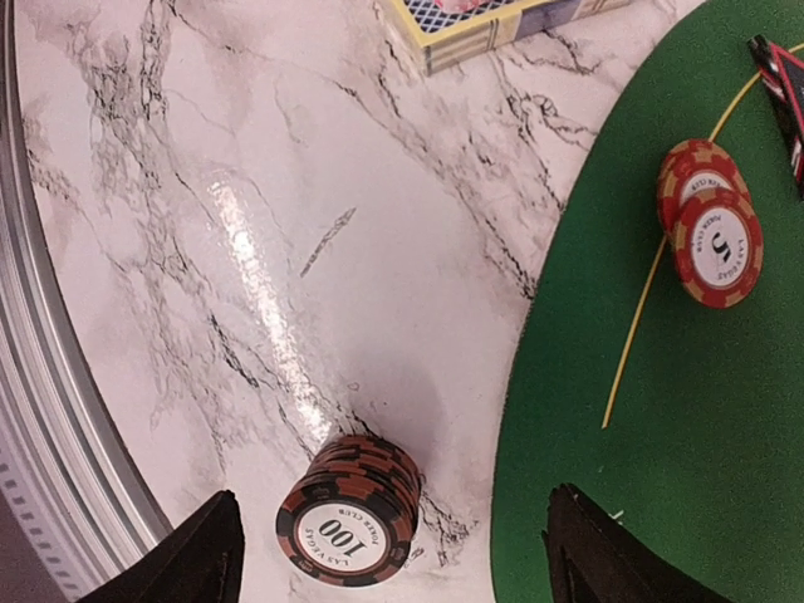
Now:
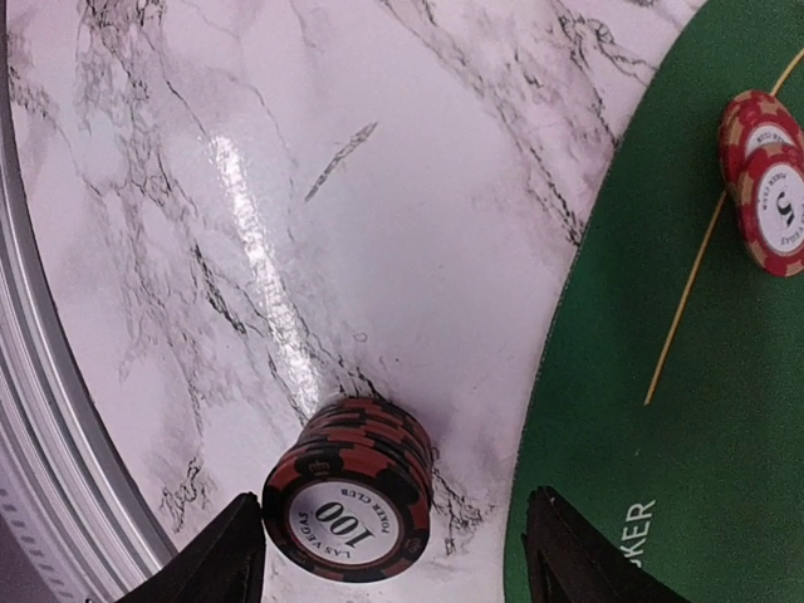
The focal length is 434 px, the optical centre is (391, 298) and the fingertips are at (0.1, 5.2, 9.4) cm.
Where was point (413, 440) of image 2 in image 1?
[400, 468]
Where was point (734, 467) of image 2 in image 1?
[696, 476]
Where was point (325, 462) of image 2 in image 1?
[326, 488]
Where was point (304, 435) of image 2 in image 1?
[311, 468]
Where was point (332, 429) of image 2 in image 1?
[333, 462]
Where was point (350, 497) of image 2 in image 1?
[345, 516]
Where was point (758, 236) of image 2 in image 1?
[694, 276]
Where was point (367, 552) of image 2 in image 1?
[361, 560]
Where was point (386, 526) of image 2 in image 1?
[375, 539]
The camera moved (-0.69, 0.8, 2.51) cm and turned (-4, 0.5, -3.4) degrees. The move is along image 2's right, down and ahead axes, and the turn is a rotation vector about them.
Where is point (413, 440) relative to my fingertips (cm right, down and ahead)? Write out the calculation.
In image 1: (400, 468)
Lens distortion: small
Corrected for the turn = (400, 468) rotated by (4, -0.5, 3.4) degrees = (387, 434)
Disparity in x = 387 − 413 = -26 px
Pixels from centre = 387 − 391 = -4 px
Depth = (focal length × move right − pixels from centre × move ahead) ÷ disparity = (434 × (-0.69) − (-4) × 2.51) ÷ (-26) = (-299.46 − (-10.04)) ÷ (-26) = -289.42 ÷ (-26) = 11.1 cm
Right of the camera ≈ 0.6 cm
Down from the camera ≈ 3.8 cm
From the fingertips = (right, down, depth) − fingertips = (0.6, 3.8, 11.1) − (0.1, 5.2, 9.4) = (0.5, -1.4, 1.7) cm
Between the fingers? no
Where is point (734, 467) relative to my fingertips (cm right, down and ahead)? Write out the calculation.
In image 1: (696, 476)
Lens distortion: too large to triangulate
Depth by eye ≈ 11.5 cm
Right of the camera ≈ 12.5 cm
Down from the camera ≈ 6.2 cm
From the fingertips = (right, down, depth) − fingertips = (12.5, 6.2, 11.5) − (0.1, 5.2, 9.4) = (12.4, 1.0, 2.1) cm
Between the fingers? no
